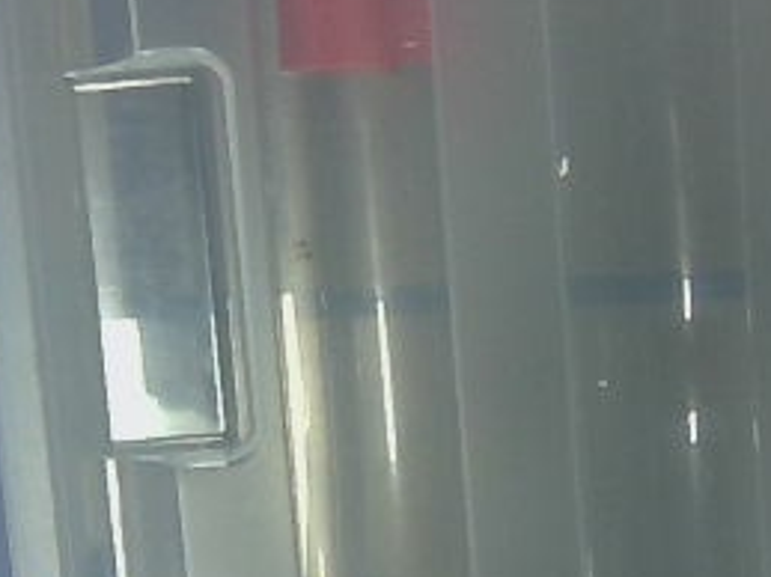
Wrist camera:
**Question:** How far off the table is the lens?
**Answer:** 17.8 in.

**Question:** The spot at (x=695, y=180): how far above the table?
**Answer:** 0.0 in.

